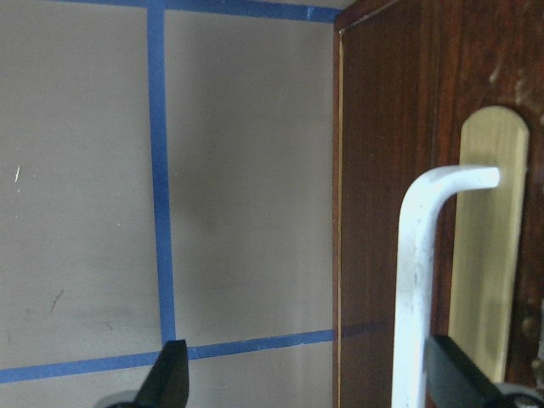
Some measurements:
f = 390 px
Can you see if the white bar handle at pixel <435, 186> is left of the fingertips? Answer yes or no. No
